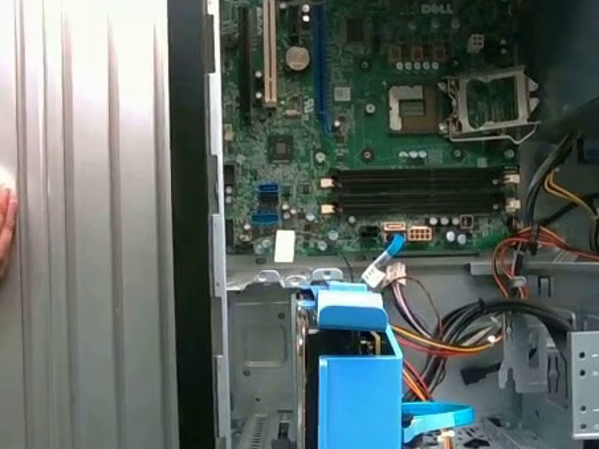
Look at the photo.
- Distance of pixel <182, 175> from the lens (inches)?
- ~11 inches
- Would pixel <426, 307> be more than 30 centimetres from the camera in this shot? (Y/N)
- Y
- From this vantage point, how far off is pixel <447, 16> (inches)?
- ~17 inches
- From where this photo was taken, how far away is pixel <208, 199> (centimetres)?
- ~28 centimetres
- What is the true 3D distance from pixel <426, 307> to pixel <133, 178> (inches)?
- ~11 inches
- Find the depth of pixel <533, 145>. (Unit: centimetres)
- ~45 centimetres
